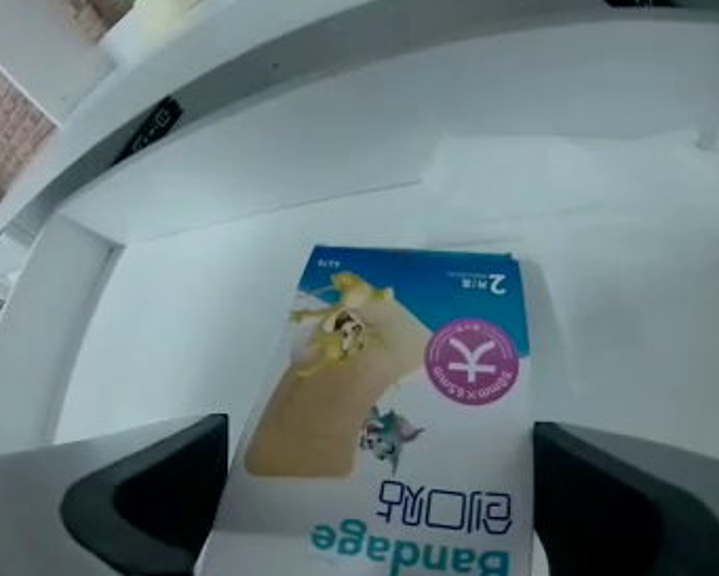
Give the 3D distance separating the spot at pixel 353,258 and the spot at pixel 551,351. Roughly is fine. Answer in a sentence.
In the real scene, the spot at pixel 353,258 and the spot at pixel 551,351 are separated by 9 cm, point to point.
Where in the image do you see the drawer, and how far from the camera (in centimetres)? Answer 'none' if you can't see it.
661,302, 10 cm
Report the depth value at the spot at pixel 507,235. Roughly is fine. Answer in a sentence.
The spot at pixel 507,235 lies at roughly 14 cm from the camera.
